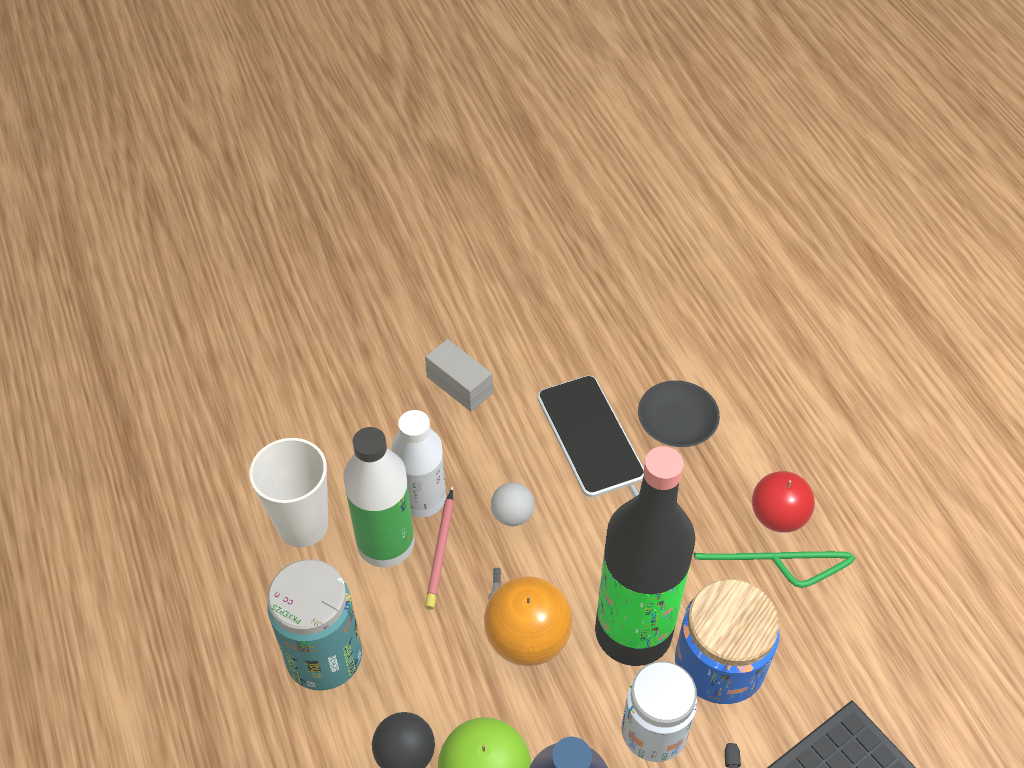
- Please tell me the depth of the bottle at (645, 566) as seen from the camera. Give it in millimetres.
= 1047
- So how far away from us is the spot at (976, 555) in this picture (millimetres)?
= 1272
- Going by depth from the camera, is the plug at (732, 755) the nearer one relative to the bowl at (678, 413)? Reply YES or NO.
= YES
